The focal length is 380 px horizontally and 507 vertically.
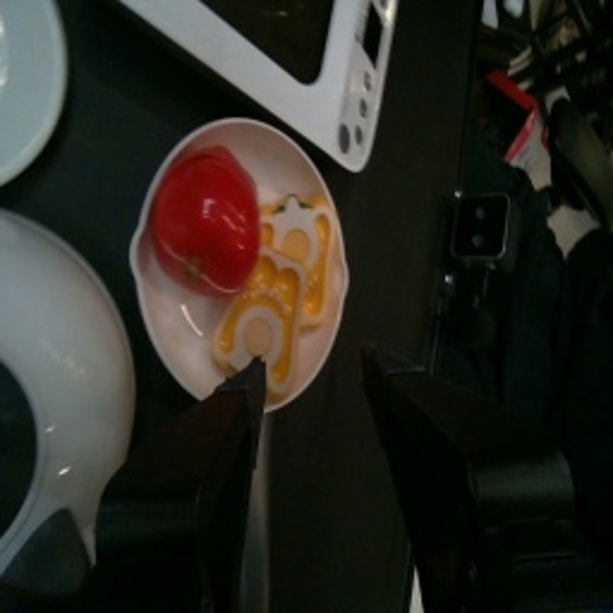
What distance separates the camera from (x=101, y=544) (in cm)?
6.8

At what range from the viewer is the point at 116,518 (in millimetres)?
69

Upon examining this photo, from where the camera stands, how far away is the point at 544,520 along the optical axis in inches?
2.85

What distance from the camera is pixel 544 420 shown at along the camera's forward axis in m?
0.494

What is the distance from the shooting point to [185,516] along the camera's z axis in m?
0.069

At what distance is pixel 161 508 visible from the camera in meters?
0.069

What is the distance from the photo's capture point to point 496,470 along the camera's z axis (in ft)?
0.239

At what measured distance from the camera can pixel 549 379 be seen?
494 mm

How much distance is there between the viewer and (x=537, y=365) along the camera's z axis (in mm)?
488
